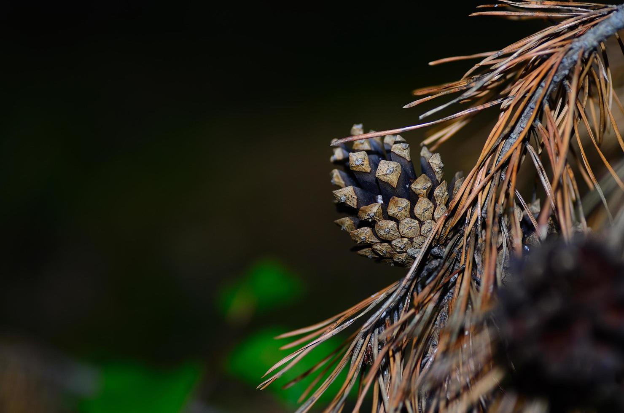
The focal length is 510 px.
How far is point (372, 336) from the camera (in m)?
0.10
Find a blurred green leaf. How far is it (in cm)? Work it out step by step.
Location: (270, 354)
Edge pixels: (230, 353), (344, 379)
Apparent span = √((344 - 230)² + (379 - 353)²) = 117 px
Physical span ≈ 5.0 cm
Distance from the camera = focal length × physical span / apparent span = 510 × 5.0 / 117 = 21.8 cm
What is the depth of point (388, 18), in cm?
29.9
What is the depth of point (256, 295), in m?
0.25
